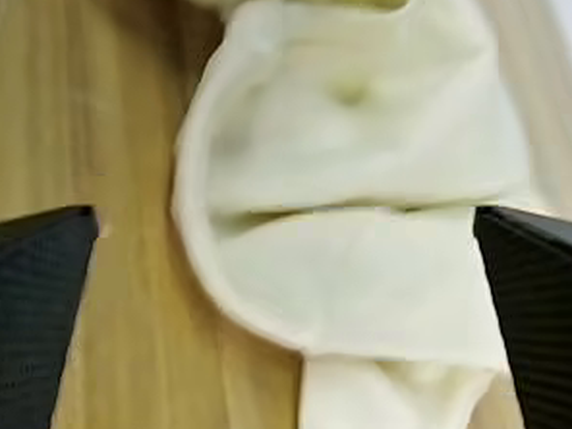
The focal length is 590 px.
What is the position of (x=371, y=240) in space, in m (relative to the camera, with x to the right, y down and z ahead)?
(0.032, 0.010, 0.227)

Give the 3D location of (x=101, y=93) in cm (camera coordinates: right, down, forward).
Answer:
(-6.6, -4.4, 20.4)

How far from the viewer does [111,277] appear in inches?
7.45

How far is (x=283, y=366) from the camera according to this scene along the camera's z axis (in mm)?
224

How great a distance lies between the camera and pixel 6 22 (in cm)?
18.8

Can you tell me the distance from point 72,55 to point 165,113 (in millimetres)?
40

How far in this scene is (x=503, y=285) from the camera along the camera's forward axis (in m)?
0.094

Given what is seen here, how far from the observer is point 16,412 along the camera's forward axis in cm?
7.3

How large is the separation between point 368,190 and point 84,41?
120 mm

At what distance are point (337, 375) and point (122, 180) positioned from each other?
0.354 ft

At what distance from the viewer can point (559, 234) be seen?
0.265ft

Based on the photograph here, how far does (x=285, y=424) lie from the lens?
220mm

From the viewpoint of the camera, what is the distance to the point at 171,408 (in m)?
0.193

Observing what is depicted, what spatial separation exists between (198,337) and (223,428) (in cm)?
3.1

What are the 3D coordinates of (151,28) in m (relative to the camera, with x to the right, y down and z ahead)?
(-0.053, -0.074, 0.224)

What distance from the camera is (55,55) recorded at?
0.196 meters
